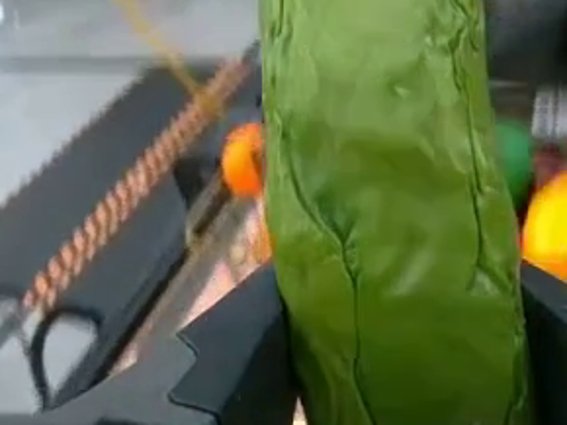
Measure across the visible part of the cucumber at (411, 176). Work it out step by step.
Physical span ≈ 3.1 cm
Endpoints: (266, 189), (503, 169)
Span in pixels = √((503 - 266)² + (189 - 169)²) = 238 px
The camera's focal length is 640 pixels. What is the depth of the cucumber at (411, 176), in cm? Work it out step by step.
Depth = focal length · physical span / span in pixels = 640 · 3.1 / 238 = 8.3 cm
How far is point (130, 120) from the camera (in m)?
2.703
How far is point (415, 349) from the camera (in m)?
0.080
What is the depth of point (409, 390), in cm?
8.1
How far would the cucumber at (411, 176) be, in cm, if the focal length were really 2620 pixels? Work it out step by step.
Depth = focal length · physical span / span in pixels = 2620 · 3.1 / 238 = 34.1 cm
